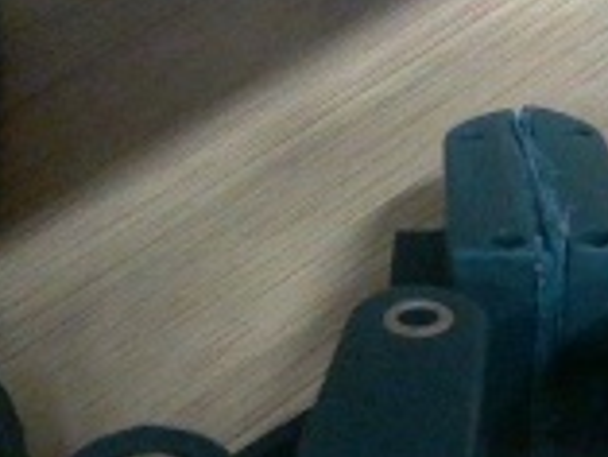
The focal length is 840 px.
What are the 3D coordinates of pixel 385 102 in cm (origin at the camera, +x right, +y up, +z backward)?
(1.3, 1.9, -12.8)

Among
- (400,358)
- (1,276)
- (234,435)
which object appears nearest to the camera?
(400,358)

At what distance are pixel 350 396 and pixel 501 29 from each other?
3.29 inches

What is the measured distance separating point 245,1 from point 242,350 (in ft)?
0.20

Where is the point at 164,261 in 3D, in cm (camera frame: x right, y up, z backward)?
(-1.9, -0.4, -12.5)

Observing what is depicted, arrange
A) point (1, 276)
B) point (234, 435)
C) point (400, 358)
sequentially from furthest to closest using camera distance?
point (1, 276) > point (234, 435) > point (400, 358)

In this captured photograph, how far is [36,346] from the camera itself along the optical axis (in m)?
0.12

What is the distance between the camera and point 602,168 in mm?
81

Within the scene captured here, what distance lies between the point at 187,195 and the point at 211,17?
0.115ft

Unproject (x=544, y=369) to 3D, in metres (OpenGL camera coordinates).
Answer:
(0.022, -0.013, -0.077)

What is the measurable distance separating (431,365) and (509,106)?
0.219 ft

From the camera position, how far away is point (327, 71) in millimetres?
133

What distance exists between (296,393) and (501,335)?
0.133ft

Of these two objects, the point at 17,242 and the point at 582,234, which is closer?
the point at 582,234

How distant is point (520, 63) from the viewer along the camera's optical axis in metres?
0.12

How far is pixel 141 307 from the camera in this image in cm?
12.2

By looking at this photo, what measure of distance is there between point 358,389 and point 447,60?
0.253 feet

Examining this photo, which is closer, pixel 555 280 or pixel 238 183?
pixel 555 280

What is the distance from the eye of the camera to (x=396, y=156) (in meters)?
0.12

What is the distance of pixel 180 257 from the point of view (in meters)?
0.12

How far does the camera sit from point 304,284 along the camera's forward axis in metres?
0.12

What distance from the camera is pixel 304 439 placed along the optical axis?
0.06m

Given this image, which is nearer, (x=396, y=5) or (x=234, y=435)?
(x=234, y=435)
